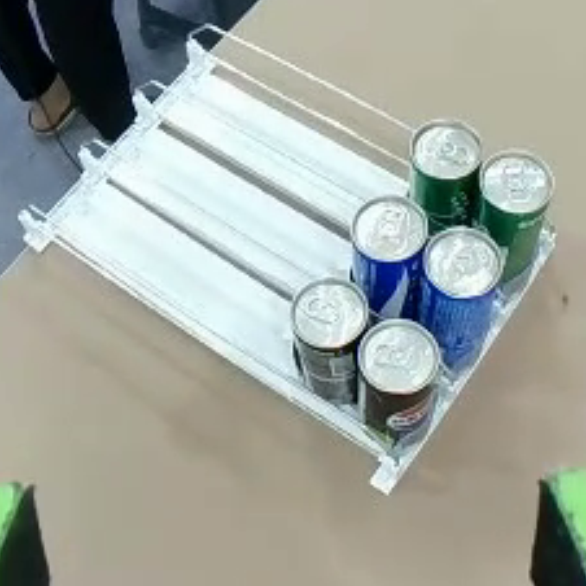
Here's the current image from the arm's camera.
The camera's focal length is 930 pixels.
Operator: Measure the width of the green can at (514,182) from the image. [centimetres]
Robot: roughly 4.7 centimetres
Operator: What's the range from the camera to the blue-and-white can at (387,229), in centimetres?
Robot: It's 61.5 centimetres away.
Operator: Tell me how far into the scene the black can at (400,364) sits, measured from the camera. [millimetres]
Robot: 583 millimetres or so.
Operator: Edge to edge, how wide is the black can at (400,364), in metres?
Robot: Looks like 0.048 metres.
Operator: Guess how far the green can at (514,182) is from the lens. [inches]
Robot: Depth: 24.7 inches.
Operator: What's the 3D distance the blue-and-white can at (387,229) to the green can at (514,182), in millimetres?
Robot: Just about 95 millimetres.
